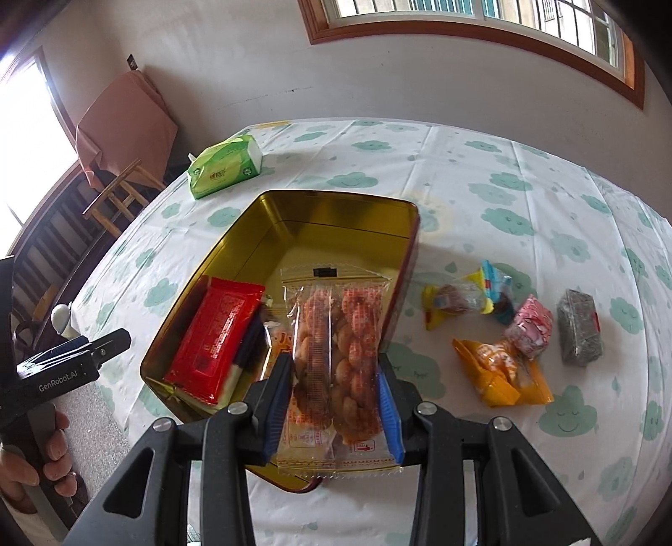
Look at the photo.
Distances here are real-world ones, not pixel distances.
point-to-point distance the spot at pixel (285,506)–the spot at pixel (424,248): 26.1 centimetres
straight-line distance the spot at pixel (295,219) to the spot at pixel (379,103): 105.7 centimetres
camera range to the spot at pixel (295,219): 29.5 centimetres
